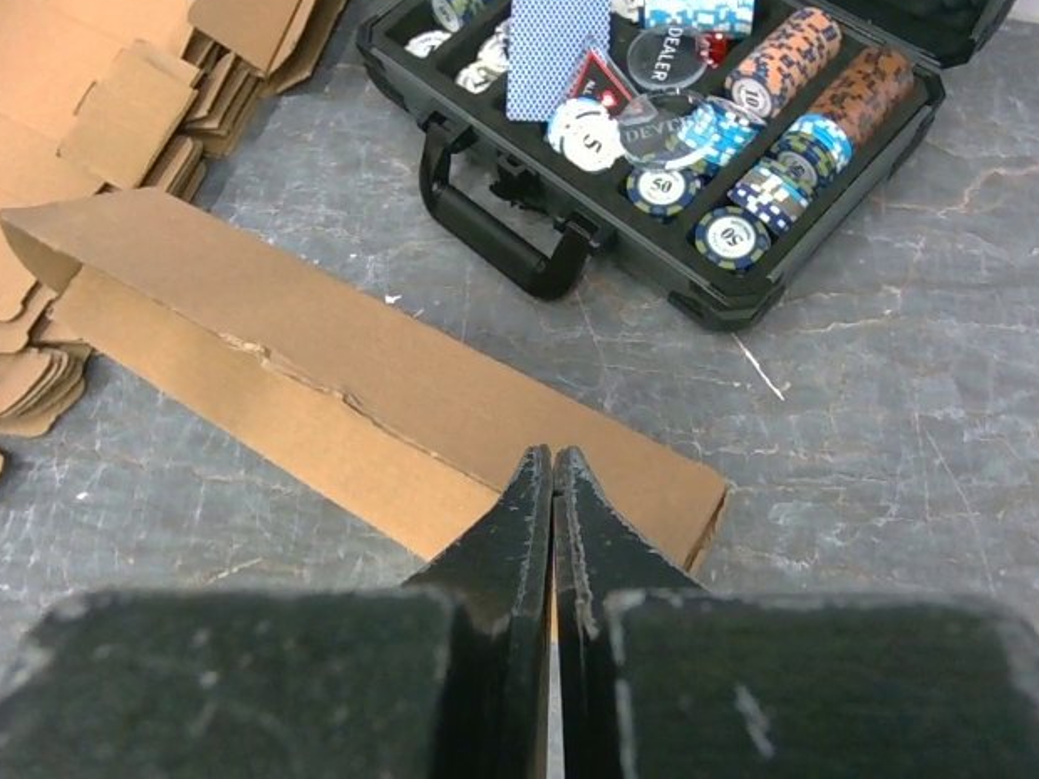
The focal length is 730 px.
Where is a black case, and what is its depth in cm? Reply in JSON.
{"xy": [932, 15], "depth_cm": 42.1}
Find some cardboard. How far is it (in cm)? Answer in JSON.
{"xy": [384, 411], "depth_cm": 21.4}
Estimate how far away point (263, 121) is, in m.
0.547
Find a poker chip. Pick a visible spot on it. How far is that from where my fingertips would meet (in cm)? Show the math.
Where the fingertips would meet: pixel (553, 461), depth ≈ 15.0 cm
Poker chip: pixel (729, 238), depth ≈ 40.7 cm
Forward = object depth - fingertip depth = 40.7 - 15.0 = 25.7 cm
Right of the fingertips ≈ 9.6 cm
Down from the fingertips ≈ -9.6 cm
Distance = √(forward² + right² + down²) = √(25.7² + 9.6² + (-9.6)²) = 29.1 cm
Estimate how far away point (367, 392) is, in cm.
21.8
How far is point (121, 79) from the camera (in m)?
0.479
